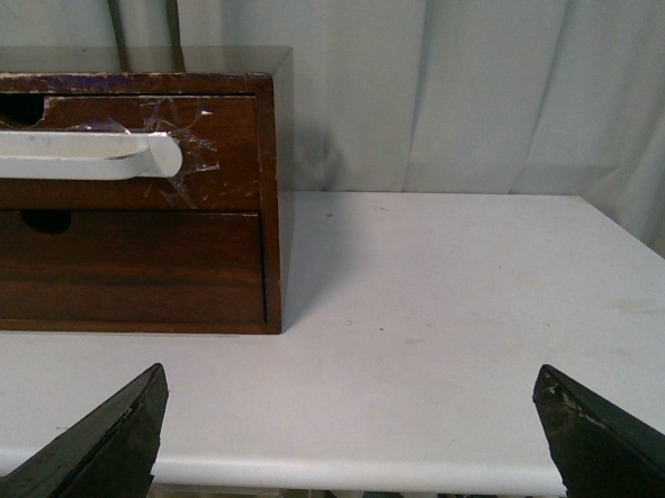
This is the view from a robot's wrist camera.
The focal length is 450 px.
the chest at (215, 264) lateral offset from jaws ... 3.1 inches to the left
forward reach from fingertips to the chest at (215, 264) ... 9.2 inches
